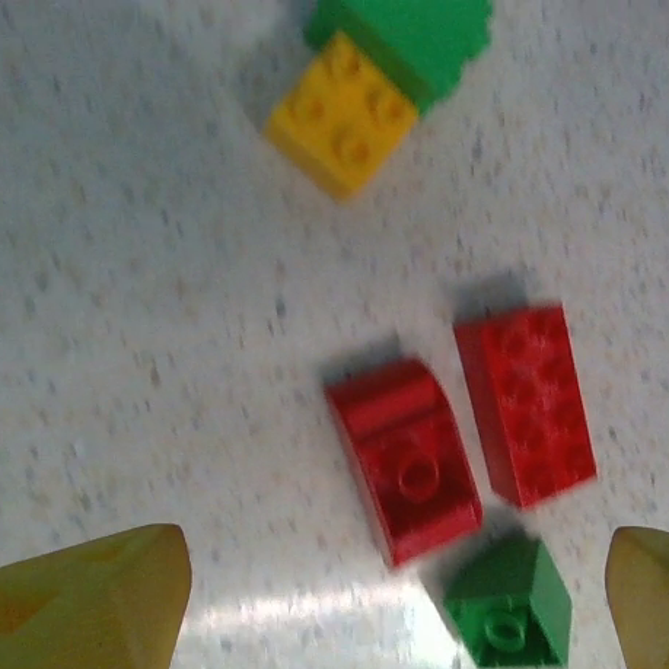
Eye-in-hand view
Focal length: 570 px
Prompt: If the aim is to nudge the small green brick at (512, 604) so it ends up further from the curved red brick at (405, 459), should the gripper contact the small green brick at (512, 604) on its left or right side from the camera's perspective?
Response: left

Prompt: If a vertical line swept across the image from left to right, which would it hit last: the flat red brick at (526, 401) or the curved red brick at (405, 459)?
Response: the flat red brick

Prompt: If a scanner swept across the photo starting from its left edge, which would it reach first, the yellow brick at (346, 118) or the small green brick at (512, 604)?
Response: the yellow brick

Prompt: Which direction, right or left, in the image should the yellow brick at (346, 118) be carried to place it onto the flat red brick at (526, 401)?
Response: right

